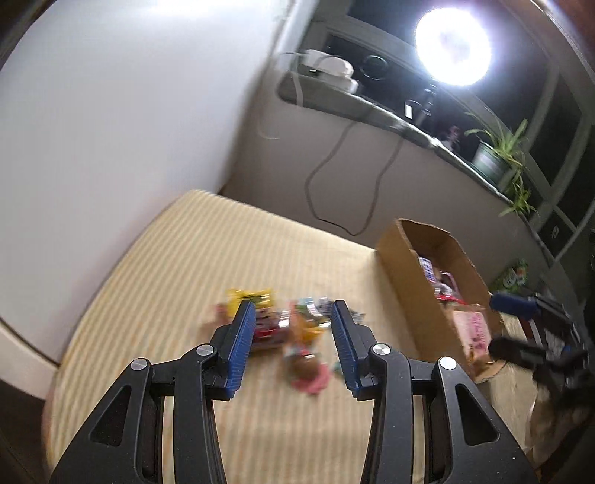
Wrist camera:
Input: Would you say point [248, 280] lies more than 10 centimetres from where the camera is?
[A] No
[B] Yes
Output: B
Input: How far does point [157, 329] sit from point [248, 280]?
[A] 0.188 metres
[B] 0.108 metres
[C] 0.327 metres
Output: B
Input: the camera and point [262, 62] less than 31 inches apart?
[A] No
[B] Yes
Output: B
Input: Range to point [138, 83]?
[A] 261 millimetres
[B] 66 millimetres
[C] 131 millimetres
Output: C
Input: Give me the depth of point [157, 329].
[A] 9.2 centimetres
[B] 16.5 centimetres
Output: B
